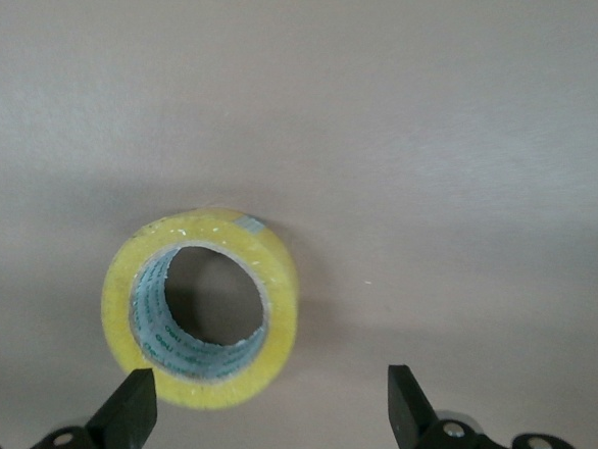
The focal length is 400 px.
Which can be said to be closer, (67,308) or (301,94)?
(301,94)

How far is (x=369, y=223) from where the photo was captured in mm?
253

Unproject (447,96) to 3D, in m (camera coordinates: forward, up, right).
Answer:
(0.242, 0.078, 0.091)

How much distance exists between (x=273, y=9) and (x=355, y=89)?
6.9cm

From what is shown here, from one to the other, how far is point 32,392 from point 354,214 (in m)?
0.259

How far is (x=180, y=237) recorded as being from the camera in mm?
213

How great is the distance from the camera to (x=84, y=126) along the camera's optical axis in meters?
0.255

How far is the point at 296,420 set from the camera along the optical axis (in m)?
0.269

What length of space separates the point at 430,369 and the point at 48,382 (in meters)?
0.265

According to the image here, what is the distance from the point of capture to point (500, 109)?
24.1 centimetres

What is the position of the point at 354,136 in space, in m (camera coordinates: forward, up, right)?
(0.247, 0.055, 0.035)

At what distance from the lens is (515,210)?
9.74 inches

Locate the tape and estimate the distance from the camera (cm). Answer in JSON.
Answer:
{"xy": [201, 388], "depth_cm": 22.2}

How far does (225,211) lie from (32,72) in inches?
6.11

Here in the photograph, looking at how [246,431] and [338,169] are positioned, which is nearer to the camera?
[338,169]

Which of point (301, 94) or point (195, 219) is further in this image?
point (301, 94)

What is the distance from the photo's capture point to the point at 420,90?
0.795ft

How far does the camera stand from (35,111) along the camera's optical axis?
0.256 metres
